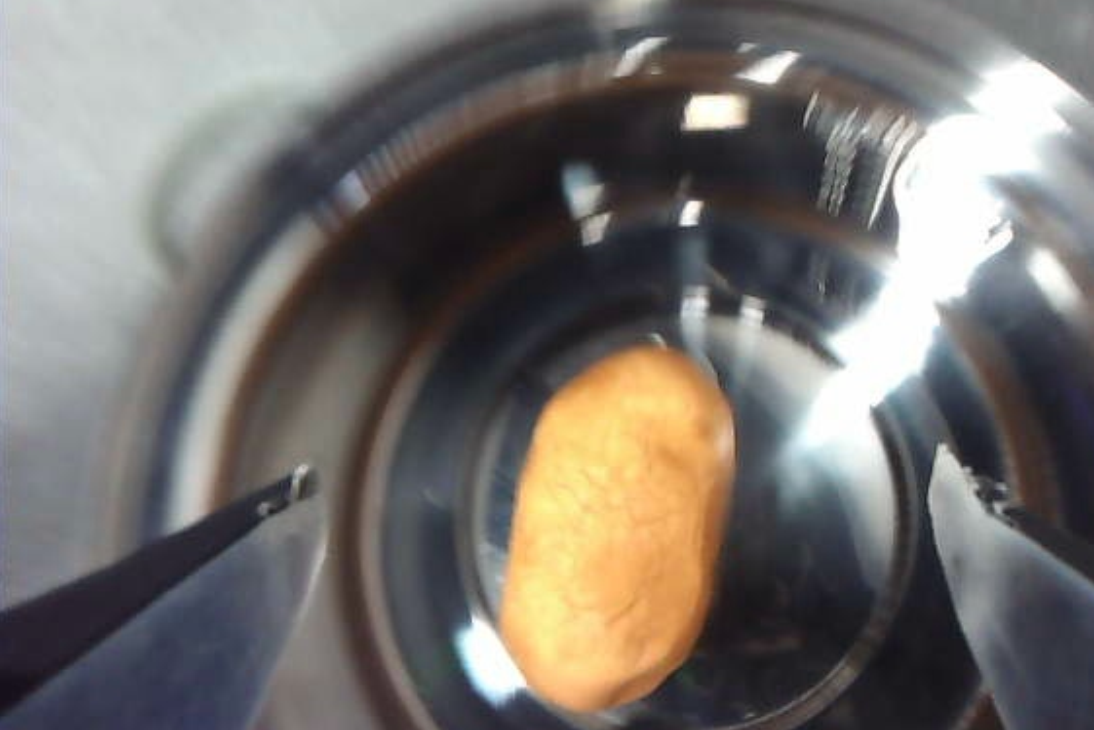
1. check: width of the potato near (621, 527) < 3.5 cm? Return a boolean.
False
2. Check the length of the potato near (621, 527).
Approximately 8.8 cm
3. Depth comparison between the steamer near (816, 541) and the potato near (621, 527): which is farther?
The steamer
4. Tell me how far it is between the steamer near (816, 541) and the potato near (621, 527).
Approximately 9.3 cm
